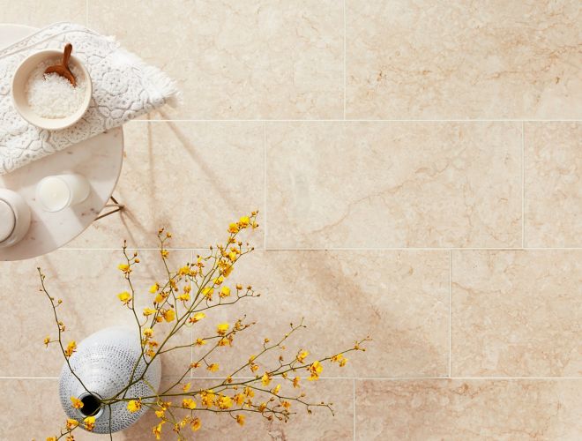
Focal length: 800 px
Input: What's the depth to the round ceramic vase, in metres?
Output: 1.44
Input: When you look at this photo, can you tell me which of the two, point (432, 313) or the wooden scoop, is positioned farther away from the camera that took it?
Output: point (432, 313)
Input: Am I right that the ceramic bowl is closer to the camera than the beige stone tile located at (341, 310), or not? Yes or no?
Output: yes
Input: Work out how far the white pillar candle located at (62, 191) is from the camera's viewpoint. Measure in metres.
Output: 1.39
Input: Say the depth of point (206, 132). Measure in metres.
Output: 1.75
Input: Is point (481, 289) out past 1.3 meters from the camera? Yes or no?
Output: yes
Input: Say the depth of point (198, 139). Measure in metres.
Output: 1.75
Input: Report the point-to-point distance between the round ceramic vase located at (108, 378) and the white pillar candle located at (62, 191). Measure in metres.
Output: 0.35
